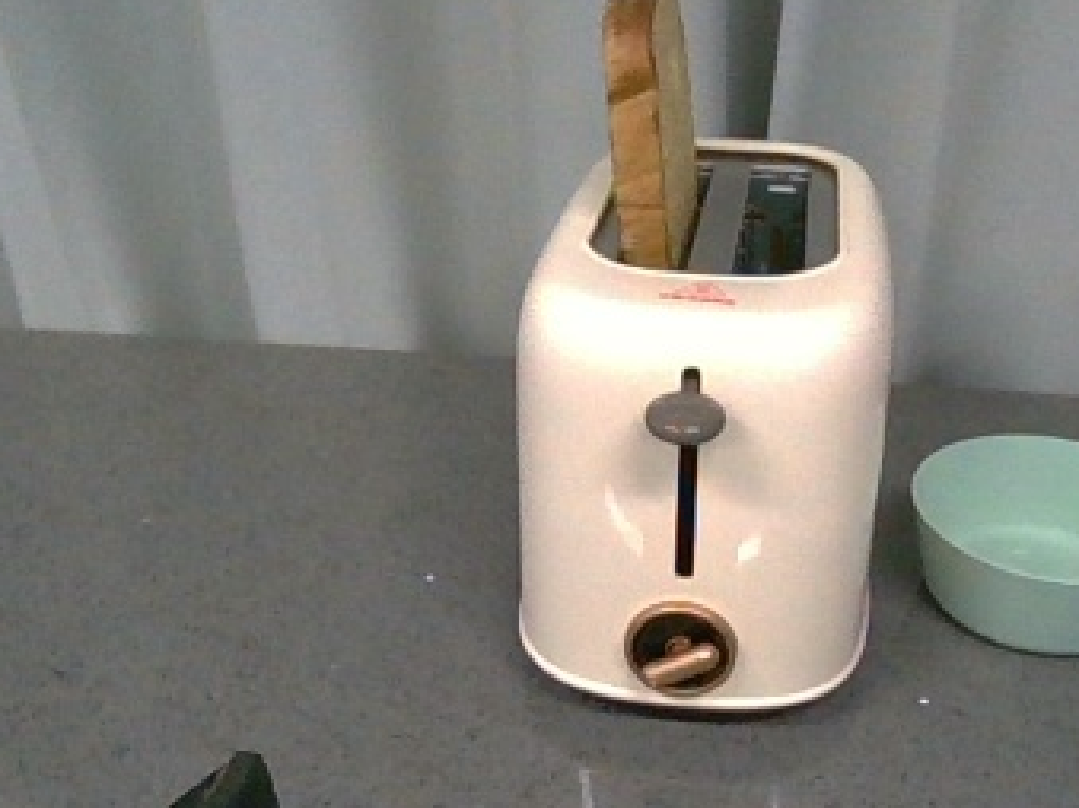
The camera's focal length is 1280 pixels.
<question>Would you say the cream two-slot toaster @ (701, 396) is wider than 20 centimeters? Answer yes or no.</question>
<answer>no</answer>
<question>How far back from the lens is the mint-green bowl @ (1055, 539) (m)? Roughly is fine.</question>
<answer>about 0.59 meters</answer>
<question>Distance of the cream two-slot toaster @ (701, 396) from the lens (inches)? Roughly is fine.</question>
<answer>about 15 inches</answer>
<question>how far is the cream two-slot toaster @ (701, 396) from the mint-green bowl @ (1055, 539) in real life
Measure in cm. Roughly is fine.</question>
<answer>about 26 centimeters</answer>
